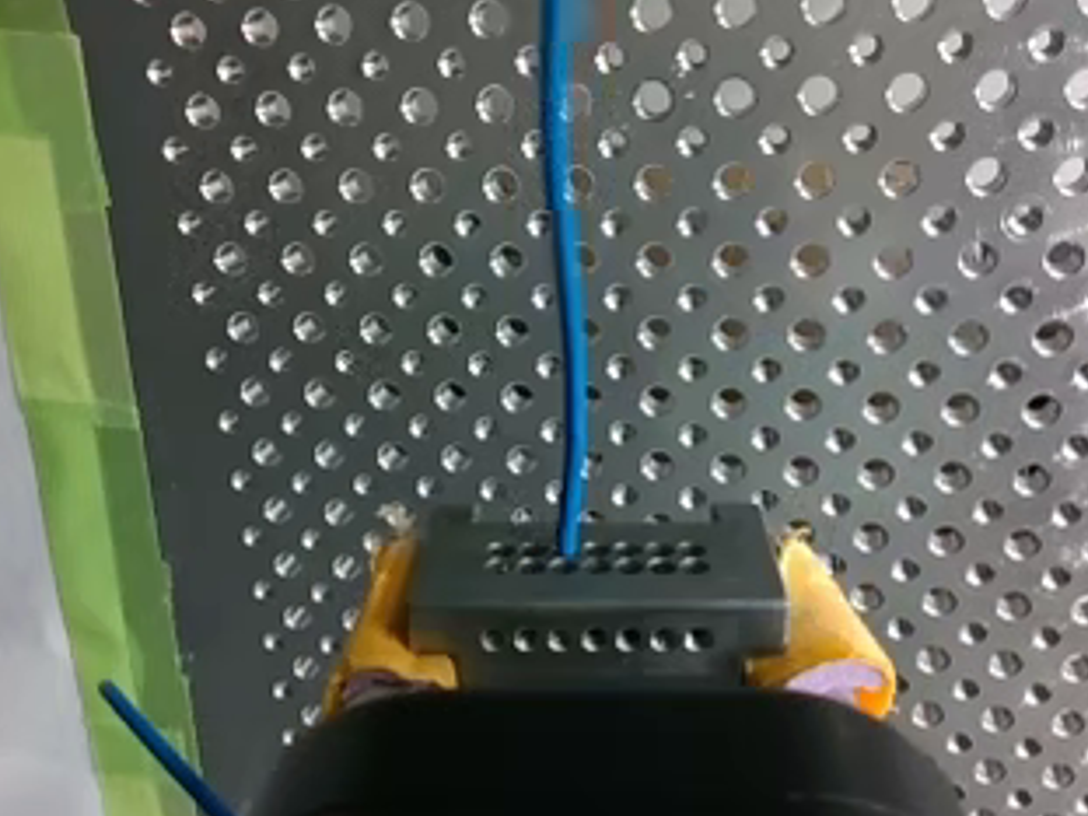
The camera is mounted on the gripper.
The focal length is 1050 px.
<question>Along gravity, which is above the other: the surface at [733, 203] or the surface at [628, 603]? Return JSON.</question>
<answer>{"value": "surface at [628, 603]"}</answer>
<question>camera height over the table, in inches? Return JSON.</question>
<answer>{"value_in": 10.7}</answer>
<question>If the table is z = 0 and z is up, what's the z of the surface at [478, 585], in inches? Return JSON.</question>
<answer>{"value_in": 6.9}</answer>
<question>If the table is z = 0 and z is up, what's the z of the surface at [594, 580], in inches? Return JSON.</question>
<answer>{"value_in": 6.8}</answer>
